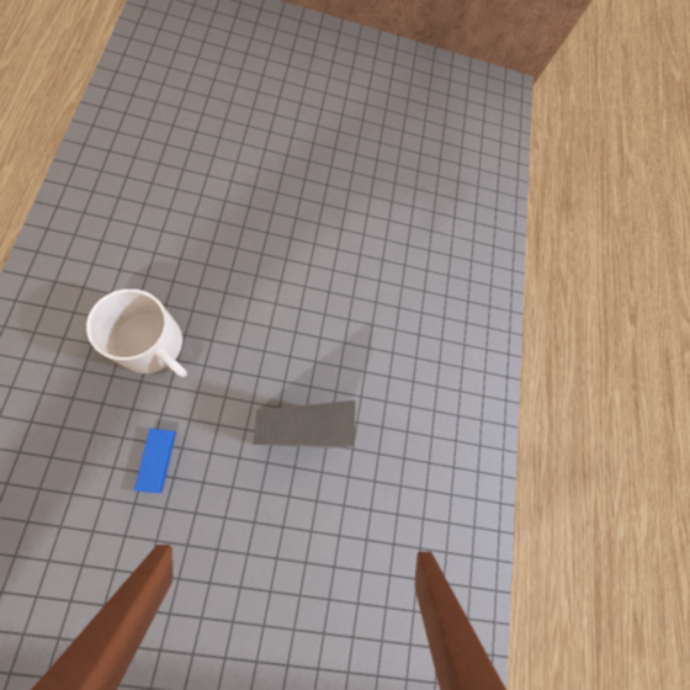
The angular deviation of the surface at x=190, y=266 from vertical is 90°.
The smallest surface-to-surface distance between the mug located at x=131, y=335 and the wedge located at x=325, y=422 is 9.9 cm.
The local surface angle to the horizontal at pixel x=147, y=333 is 0°.
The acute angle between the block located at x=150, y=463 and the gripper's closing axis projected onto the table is 85°.
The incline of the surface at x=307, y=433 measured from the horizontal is 57°.
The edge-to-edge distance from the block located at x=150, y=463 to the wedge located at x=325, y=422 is 9.6 cm.
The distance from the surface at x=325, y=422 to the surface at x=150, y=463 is 22.7 cm.
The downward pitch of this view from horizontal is 72°.
